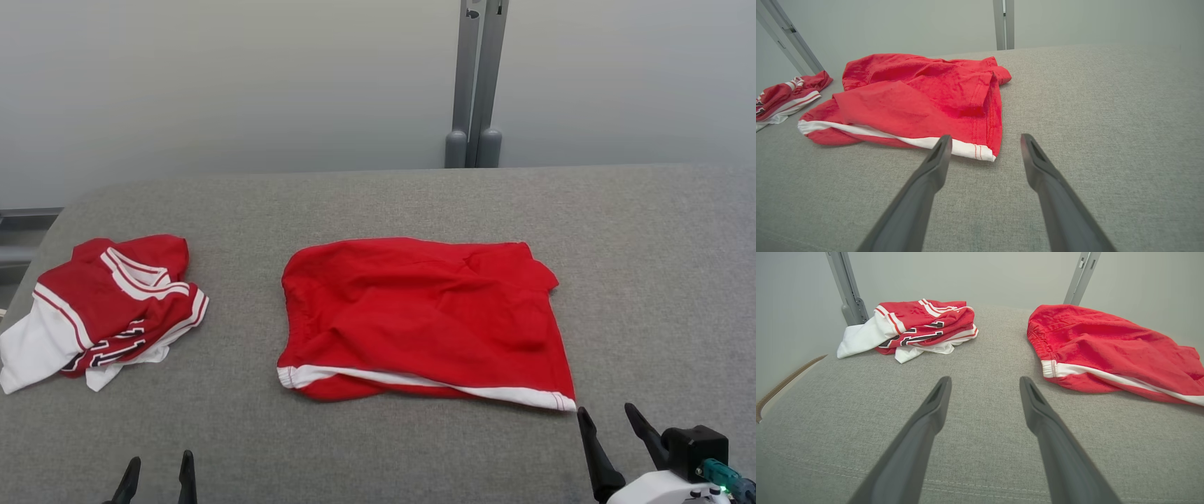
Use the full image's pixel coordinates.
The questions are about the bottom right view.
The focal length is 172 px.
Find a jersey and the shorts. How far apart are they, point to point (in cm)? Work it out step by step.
Jersey: pixel (920, 323), depth ≈ 26.3 cm
Shorts: pixel (1106, 346), depth ≈ 24.3 cm
Difference across the image ≈ 27.6 cm
Depth difference = 26.3 - 24.3 = 2.0 cm
Straight-line distance = sqrt(difference across the image^2 + depth difference^2) = sqrt(27.6^2 + 2.0^2) = 27.7 cm
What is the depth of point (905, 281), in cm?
76.2
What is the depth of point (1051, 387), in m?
0.24
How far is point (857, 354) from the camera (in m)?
0.27
